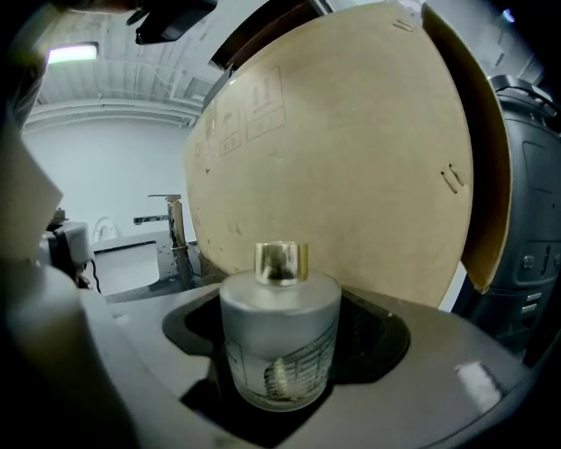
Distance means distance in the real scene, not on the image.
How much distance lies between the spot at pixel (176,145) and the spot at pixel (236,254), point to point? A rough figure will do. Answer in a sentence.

I'd say 2.76 m.

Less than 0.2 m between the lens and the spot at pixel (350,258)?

Yes

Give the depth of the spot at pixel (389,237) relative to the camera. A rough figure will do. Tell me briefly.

Around 0.08 m.

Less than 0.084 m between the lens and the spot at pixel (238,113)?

No

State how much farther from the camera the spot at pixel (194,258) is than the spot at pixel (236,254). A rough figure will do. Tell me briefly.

About 0.10 m.

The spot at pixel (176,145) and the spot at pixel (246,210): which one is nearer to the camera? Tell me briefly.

The spot at pixel (246,210), it seems.

